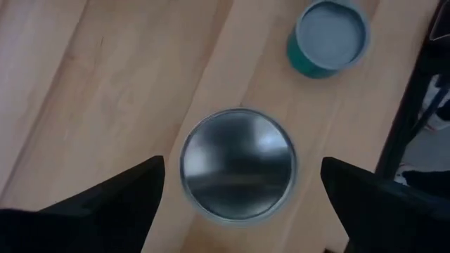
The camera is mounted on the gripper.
Q: Listing them right to left as the camera sees them, which should I name first, the teal can at pixel <329, 39> or the silvery can at pixel <238, 165>?
A. the silvery can B. the teal can
A: B
Q: Seen from the camera, is the motion right or left when the hand shifts sideways from where the silvery can at pixel <238, 165> is to where the teal can at pixel <329, 39> is?
A. left B. right
A: B
Q: If you crop this photo from the bottom edge upward, is the silvery can at pixel <238, 165> the last of the two to be cut away, compared with the teal can at pixel <329, 39>?
A. yes B. no
A: B
